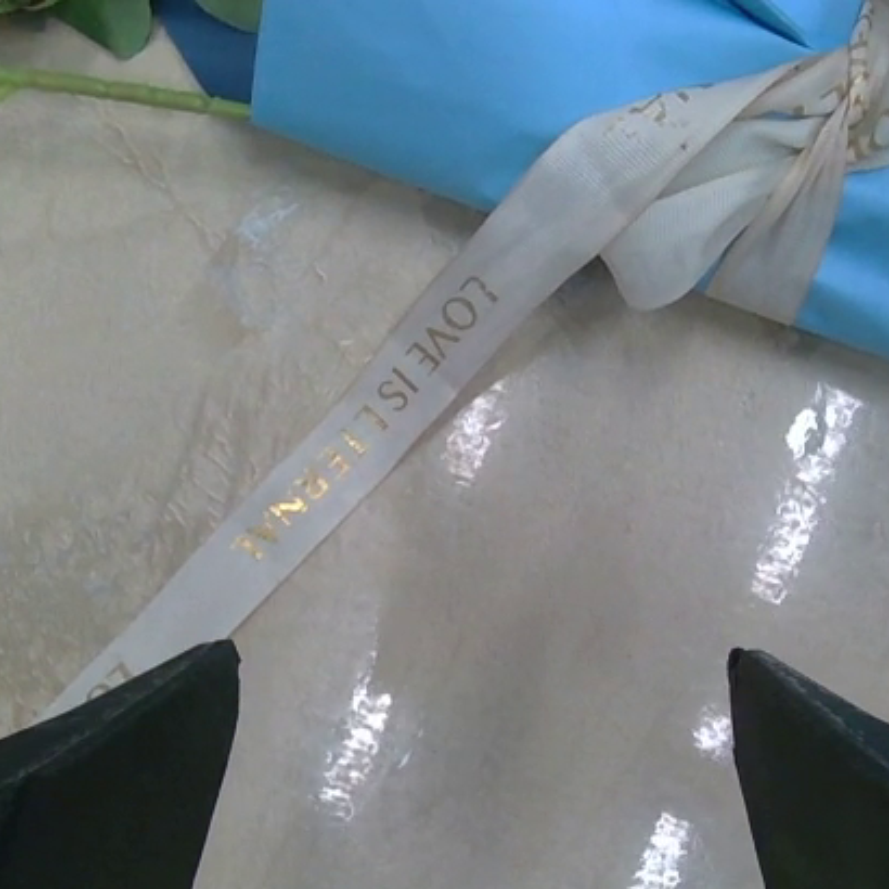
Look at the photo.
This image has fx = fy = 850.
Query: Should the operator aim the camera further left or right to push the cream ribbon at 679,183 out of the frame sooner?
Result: left
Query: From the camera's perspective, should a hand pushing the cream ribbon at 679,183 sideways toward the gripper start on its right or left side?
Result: right
